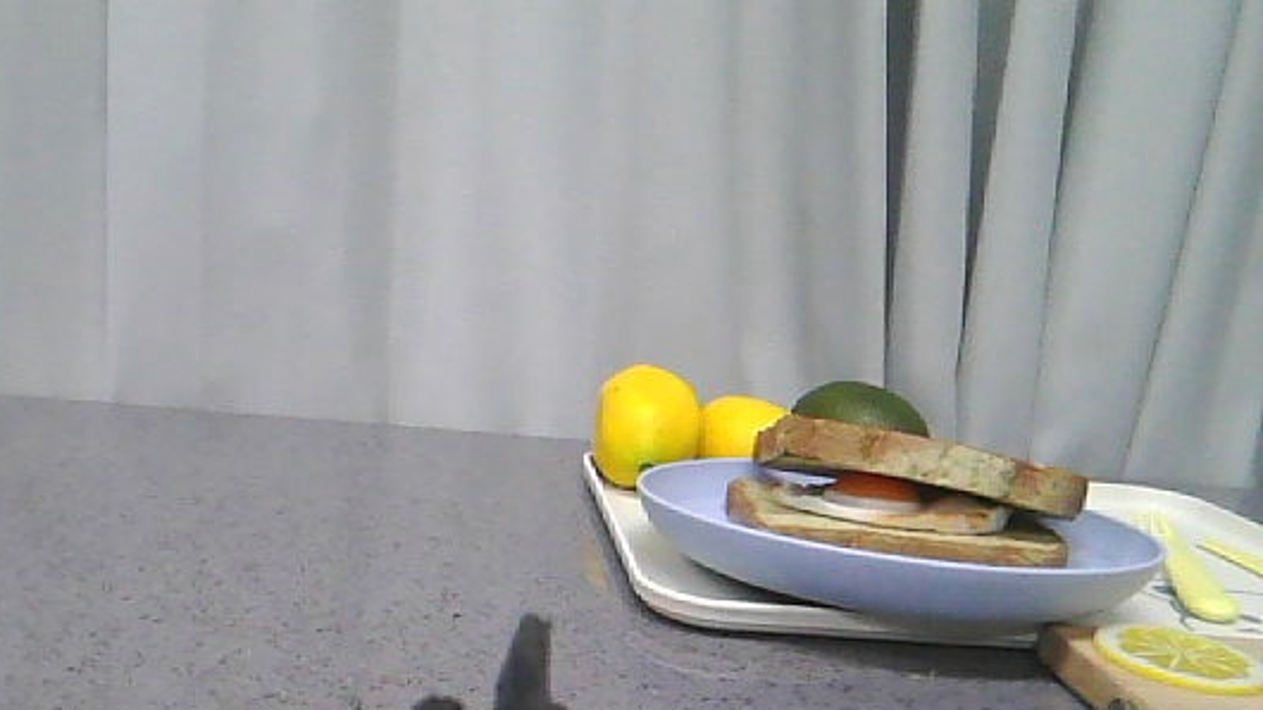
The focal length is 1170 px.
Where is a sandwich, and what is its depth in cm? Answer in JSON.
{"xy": [837, 482], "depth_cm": 53.4}
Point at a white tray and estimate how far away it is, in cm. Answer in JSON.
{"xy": [687, 594], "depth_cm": 46.2}
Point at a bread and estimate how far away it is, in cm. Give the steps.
Location: (799, 441)
Endpoints: (759, 435), (1086, 493)
Size in the image = sqrt((1086 - 759)^2 + (493 - 435)^2) = 332 px
Physical size ≈ 14.0 cm
Distance = focal length * physical size / size in the image = 1170 * 14.0 / 332 = 49.3 cm
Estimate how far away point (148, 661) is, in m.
0.400
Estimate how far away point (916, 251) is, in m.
0.766
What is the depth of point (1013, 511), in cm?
56.9
